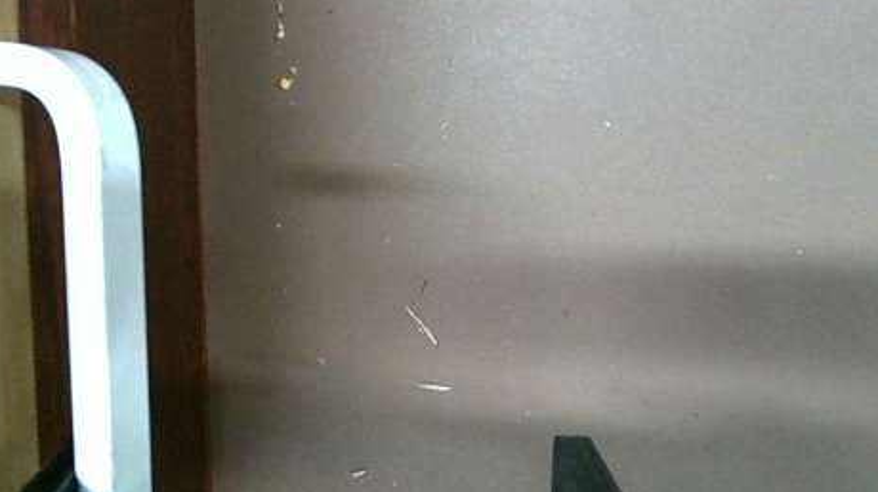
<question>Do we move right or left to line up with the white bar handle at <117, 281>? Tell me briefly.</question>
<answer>Hmm, left.</answer>
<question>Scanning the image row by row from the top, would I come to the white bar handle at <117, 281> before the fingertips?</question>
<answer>Yes.</answer>
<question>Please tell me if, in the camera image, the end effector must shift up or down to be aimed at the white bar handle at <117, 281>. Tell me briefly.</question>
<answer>Up, as the camera sees it.</answer>
